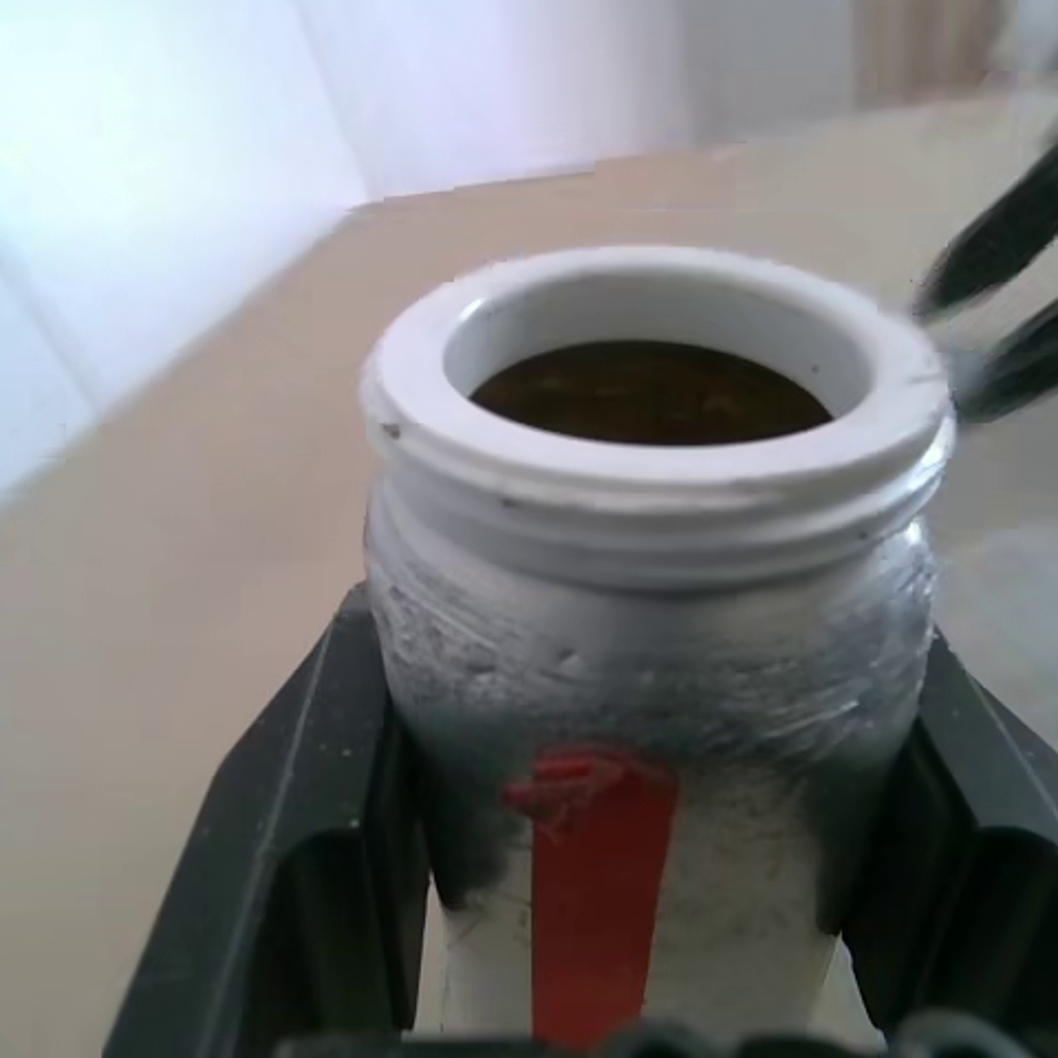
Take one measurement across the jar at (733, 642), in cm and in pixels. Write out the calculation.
Physical size ≈ 4.0 cm
Edges: (384, 652), (929, 637)
Apparent size = sqrt((929 - 384)^2 + (652 - 637)^2) = 545 px
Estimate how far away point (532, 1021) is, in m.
0.077
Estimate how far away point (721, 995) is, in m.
0.073
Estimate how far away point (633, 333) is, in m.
0.070
